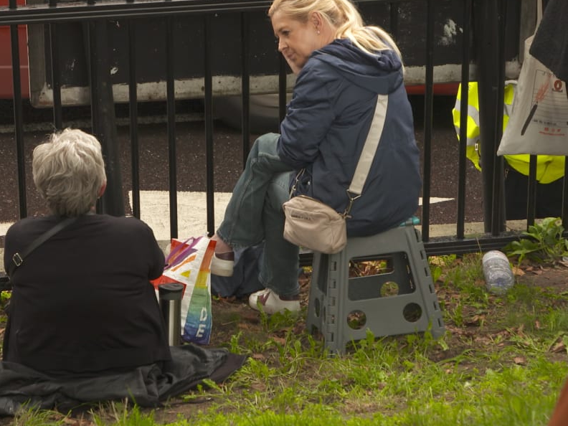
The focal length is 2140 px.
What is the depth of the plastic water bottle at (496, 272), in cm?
967.2
